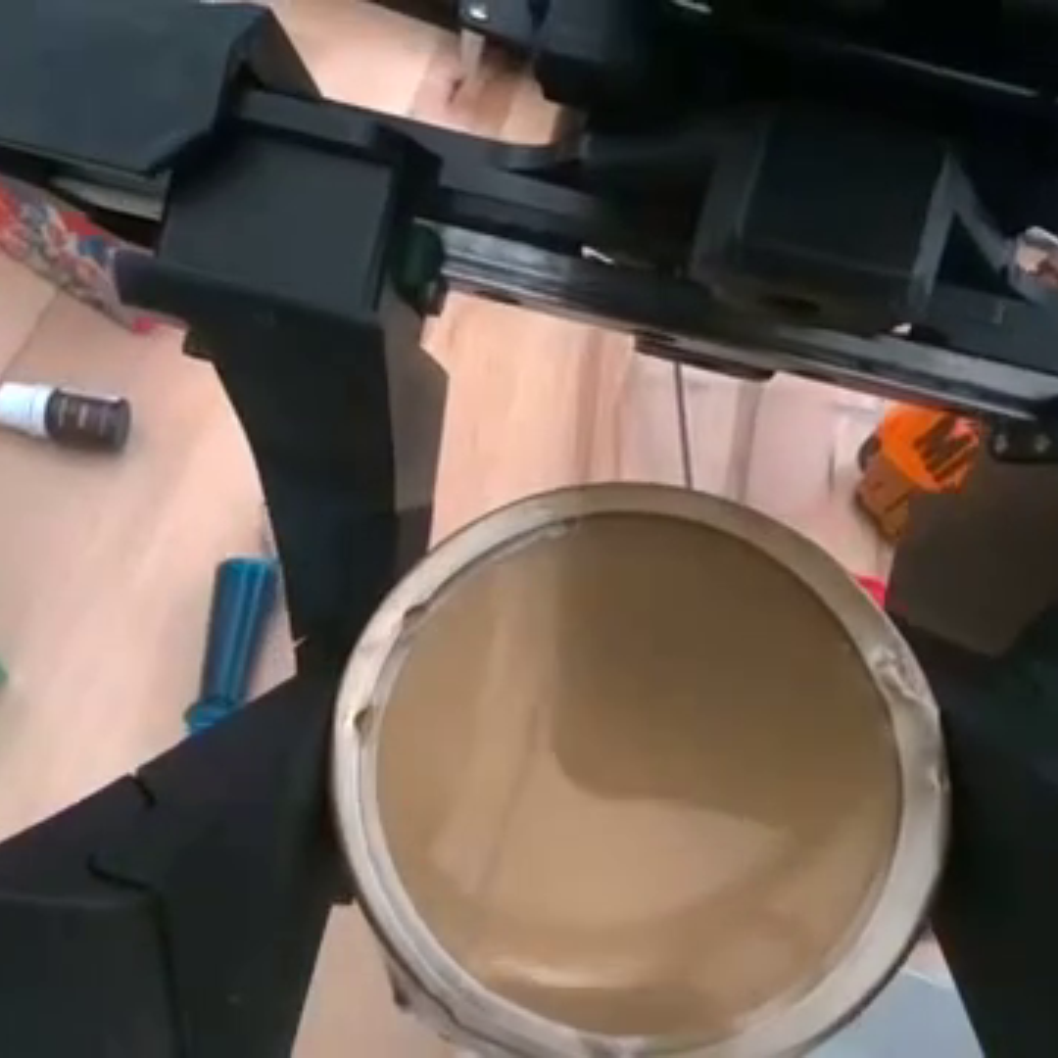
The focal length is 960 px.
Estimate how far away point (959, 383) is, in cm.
11.7
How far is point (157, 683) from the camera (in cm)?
30.3
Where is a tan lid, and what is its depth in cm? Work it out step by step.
Position in the image: (645, 789)
Endpoints: (336, 769), (941, 769)
Size in pixels = 941 - 336 = 605 px
True size ≈ 5.7 cm
Distance = focal length · true size / size in pixels = 960 · 5.7 / 605 = 9.0 cm
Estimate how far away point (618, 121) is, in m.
0.11
